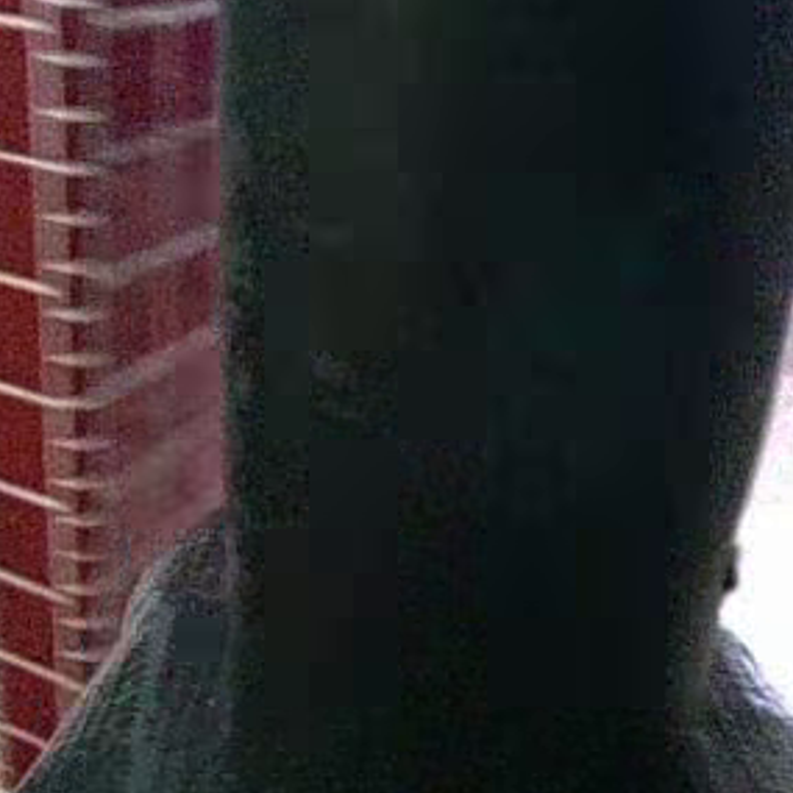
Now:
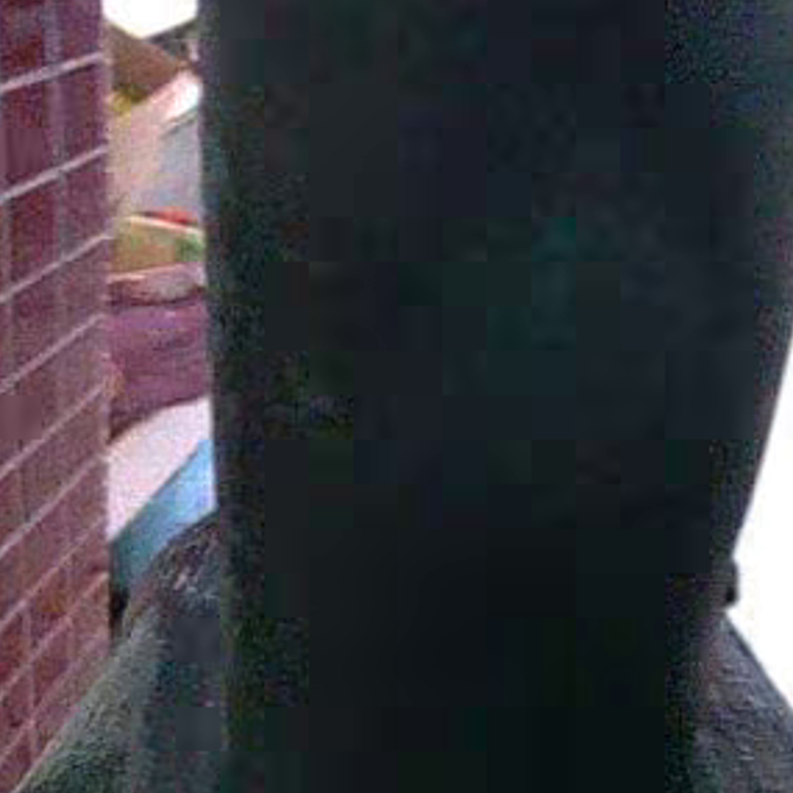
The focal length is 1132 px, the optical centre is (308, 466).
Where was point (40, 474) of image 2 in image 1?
hidden
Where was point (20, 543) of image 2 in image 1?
hidden
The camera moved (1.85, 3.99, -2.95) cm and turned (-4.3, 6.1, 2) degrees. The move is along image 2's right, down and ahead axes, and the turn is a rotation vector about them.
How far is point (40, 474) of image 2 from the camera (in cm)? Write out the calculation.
Match in image 1: hidden, so can't triangulate
Estimated depth: about 59.5 cm
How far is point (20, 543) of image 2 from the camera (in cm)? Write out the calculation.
Match in image 1: hidden, so can't triangulate
Estimated depth: about 59.6 cm
